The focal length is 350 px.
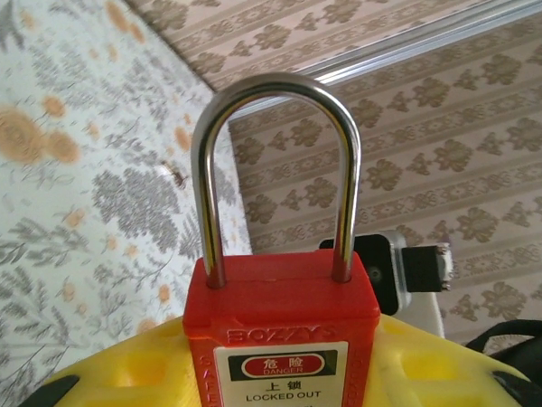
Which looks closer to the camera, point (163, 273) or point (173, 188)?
point (163, 273)

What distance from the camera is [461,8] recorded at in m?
0.689

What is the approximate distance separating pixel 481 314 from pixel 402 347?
0.671 meters

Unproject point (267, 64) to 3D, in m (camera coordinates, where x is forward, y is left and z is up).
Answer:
(0.744, 0.006, 0.293)

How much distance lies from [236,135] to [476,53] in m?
0.539

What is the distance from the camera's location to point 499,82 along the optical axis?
678 millimetres

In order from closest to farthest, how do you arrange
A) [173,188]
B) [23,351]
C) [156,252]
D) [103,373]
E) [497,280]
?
[103,373]
[23,351]
[156,252]
[173,188]
[497,280]

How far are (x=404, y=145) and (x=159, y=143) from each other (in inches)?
19.11

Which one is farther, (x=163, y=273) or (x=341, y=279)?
(x=163, y=273)

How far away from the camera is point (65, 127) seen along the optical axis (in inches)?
12.99

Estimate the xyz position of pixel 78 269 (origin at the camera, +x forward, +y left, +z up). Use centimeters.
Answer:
(30.1, 16.4, -5.7)

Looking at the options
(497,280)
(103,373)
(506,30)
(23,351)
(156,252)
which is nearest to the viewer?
(103,373)

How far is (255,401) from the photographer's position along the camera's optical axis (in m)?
0.075

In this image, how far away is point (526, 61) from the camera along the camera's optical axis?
26.35 inches

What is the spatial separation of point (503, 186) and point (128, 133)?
2.122 ft

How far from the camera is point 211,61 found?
0.699 metres

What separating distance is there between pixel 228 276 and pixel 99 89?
39.0cm

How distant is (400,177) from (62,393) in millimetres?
715

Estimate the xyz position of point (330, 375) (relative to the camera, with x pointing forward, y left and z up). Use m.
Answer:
(0.073, -0.012, -0.036)

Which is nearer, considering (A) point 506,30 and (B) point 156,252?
(B) point 156,252

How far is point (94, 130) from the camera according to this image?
1.201 ft

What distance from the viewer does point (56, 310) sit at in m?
0.271

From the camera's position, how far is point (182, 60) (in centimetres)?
67.4
